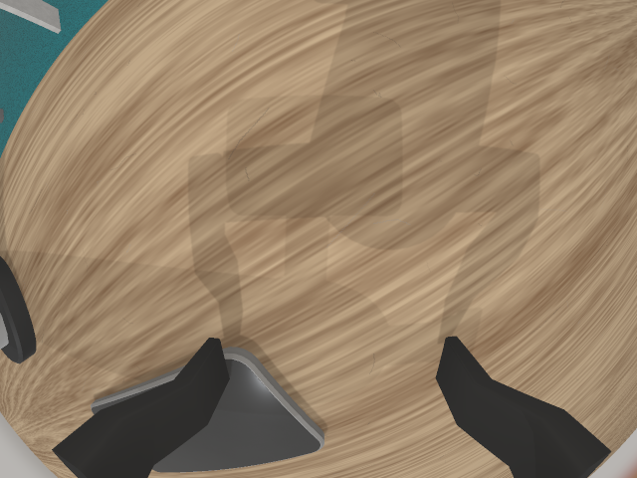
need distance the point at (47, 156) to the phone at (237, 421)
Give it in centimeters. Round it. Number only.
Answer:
17
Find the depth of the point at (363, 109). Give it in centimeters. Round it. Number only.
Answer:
9
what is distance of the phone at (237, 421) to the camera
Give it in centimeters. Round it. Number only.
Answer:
10
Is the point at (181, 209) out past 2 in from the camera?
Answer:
yes
